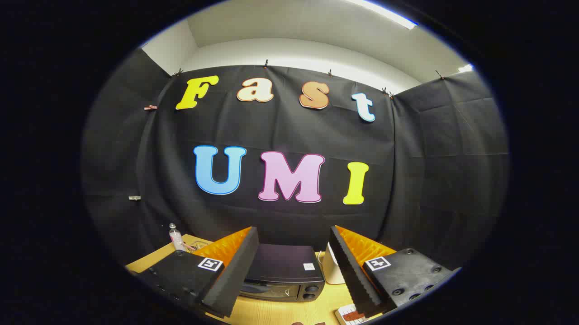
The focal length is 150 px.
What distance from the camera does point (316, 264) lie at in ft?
1.17

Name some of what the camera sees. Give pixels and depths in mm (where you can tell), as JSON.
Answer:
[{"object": "wooden table", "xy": [276, 311]}, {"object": "dark toaster oven", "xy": [282, 273], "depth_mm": 307}, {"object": "clear bottle", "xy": [175, 238]}, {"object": "white appliance", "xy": [332, 270], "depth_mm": 385}, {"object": "wire rack", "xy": [196, 246]}]

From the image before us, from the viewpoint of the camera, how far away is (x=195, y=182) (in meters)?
0.74

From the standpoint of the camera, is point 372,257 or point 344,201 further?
point 344,201

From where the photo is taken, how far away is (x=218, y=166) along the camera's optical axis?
0.77m

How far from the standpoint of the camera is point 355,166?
87.6 centimetres

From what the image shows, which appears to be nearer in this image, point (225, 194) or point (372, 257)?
point (372, 257)

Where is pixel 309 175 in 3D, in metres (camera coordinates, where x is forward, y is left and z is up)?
(0.832, -0.086, -0.047)

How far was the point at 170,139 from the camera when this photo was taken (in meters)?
0.71

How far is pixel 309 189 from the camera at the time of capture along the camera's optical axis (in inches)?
32.50

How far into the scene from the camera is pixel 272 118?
0.83 m

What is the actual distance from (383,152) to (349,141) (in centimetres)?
29.3

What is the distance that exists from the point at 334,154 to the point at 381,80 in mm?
1078

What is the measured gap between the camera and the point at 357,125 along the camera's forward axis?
0.91 metres

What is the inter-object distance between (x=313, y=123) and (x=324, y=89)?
0.34 meters

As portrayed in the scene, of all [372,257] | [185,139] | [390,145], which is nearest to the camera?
[372,257]

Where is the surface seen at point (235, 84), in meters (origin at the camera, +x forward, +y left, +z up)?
(0.798, 0.400, 0.664)

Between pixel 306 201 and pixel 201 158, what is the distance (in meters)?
0.68
